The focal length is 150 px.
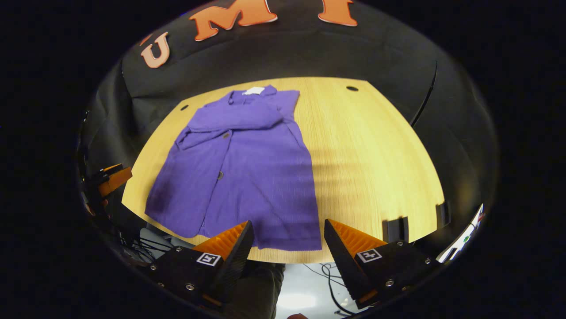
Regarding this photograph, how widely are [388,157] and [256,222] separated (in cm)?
32.7

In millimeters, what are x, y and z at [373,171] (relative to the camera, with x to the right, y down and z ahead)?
(189, 20, 257)

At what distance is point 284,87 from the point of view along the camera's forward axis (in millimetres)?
518

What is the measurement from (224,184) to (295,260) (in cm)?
20.7

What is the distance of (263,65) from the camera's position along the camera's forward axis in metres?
0.507

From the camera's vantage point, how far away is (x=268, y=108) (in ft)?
1.252

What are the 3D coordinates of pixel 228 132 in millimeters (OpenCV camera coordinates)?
(-141, -90, 339)

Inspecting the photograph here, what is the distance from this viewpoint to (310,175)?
264mm

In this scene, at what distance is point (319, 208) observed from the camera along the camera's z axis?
0.747ft

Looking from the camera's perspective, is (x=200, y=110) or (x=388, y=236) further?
(x=200, y=110)

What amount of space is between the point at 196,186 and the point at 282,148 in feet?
0.706

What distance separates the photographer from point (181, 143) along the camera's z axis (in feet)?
1.155

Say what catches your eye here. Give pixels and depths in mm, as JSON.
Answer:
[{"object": "collar", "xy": [269, 91], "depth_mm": 481}, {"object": "table", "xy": [376, 155], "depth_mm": 279}]

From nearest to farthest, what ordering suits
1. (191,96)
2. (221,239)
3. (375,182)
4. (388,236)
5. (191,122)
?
(221,239) < (388,236) < (375,182) < (191,122) < (191,96)

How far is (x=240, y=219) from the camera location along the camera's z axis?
222 mm

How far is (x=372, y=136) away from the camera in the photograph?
1.023ft

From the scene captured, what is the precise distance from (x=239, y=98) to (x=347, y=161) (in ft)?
1.575
